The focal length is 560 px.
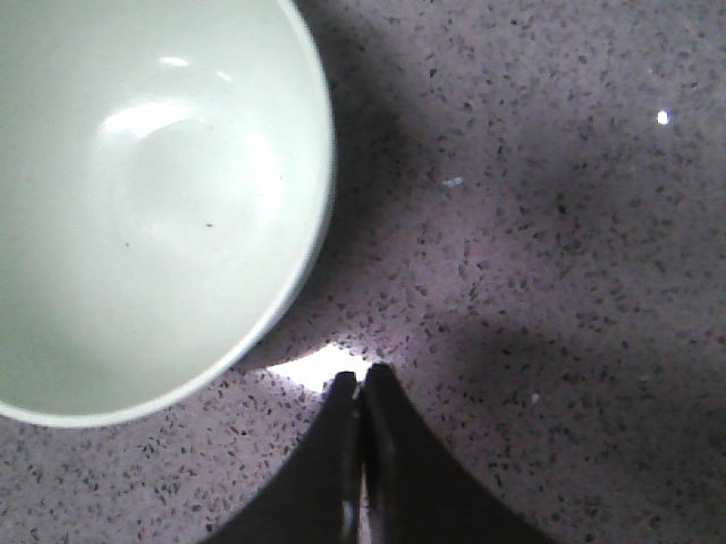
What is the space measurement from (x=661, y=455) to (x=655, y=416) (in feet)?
0.036

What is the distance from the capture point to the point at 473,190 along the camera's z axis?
0.179 meters

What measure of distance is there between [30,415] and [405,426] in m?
0.106

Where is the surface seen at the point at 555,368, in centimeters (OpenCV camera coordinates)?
(5.9, 3.3, 16.9)

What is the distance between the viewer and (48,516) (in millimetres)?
198

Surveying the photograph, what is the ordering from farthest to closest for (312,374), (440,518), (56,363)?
1. (312,374)
2. (56,363)
3. (440,518)

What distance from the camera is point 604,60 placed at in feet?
0.573

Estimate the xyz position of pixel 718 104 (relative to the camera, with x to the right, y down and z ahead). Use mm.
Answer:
(107, -46, 167)

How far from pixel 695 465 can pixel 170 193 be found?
0.598ft

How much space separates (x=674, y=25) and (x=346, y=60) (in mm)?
102

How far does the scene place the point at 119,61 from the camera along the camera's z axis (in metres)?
0.183

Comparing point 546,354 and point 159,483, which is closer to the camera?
point 546,354

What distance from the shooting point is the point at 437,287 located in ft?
0.585

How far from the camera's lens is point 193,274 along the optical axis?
186 mm

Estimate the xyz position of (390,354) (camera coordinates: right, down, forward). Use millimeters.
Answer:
(10, 31, 179)

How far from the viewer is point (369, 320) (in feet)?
0.595

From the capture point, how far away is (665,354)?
164 mm

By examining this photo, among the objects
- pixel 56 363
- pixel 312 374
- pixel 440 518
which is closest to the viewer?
pixel 440 518

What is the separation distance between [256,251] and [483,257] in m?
0.073

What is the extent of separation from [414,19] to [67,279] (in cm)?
14.3

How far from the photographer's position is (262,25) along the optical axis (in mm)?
154

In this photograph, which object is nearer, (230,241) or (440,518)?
(440,518)
